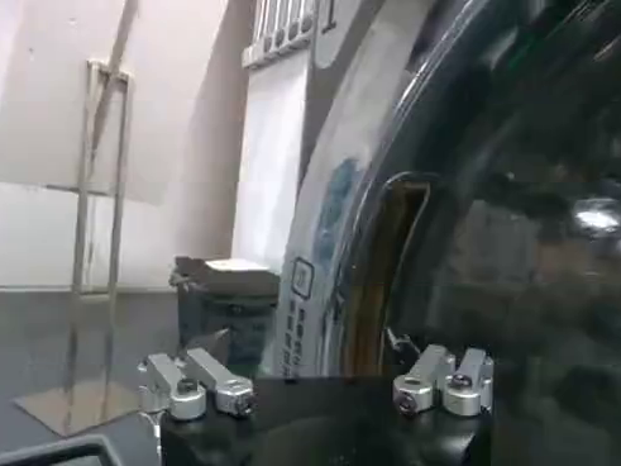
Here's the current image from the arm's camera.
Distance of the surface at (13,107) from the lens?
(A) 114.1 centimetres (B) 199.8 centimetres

A

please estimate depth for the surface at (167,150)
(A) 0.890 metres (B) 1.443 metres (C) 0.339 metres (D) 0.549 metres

B

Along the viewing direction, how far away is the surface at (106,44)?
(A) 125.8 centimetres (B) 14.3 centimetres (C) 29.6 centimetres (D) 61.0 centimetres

A

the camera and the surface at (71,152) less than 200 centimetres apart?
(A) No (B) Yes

B

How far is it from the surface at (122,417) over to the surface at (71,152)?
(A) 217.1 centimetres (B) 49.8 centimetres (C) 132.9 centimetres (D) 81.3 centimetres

D

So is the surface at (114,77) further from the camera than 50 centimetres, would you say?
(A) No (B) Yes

B

